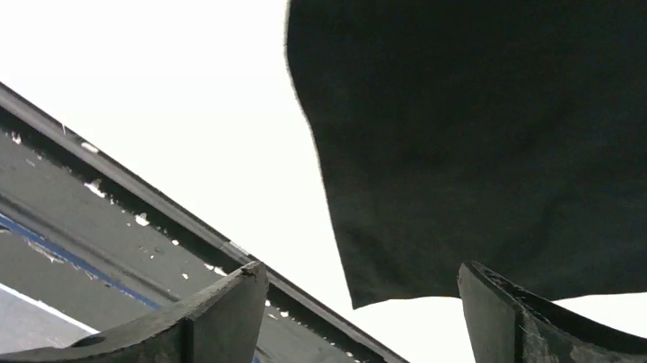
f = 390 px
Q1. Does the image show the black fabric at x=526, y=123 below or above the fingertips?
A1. Above.

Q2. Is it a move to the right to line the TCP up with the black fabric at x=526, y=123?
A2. Yes.

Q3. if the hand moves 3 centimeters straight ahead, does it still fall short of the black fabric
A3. Yes.

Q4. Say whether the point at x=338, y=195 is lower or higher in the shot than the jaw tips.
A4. Higher.

